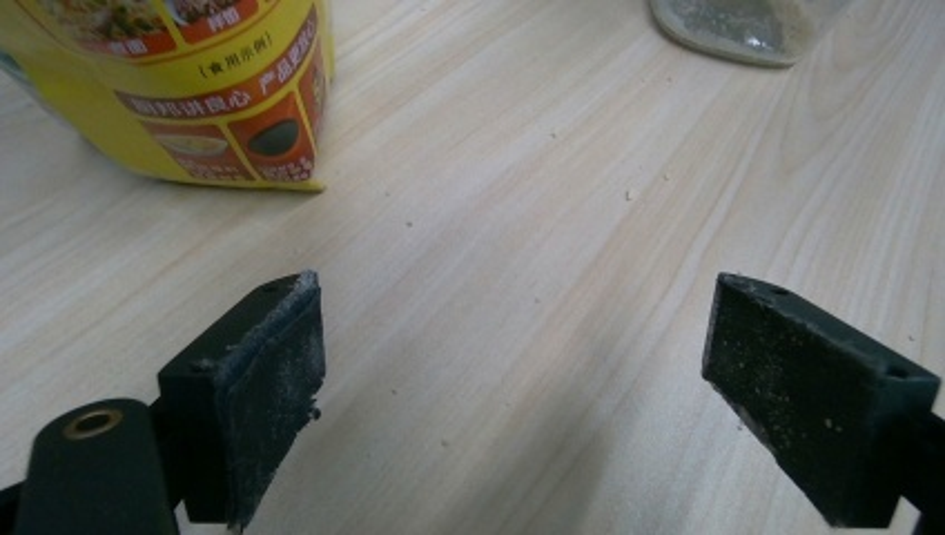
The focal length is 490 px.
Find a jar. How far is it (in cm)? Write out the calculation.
Location: (763, 32)
Edge pixels: (667, 33), (825, 33)
Size in pixels = 825 - 667 = 158 px
True size ≈ 6.7 cm
Distance from the camera = focal length * true size / size in pixels = 490 * 6.7 / 158 = 20.8 cm
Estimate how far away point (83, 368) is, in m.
0.11
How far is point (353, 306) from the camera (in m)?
0.13
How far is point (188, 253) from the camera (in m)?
0.13
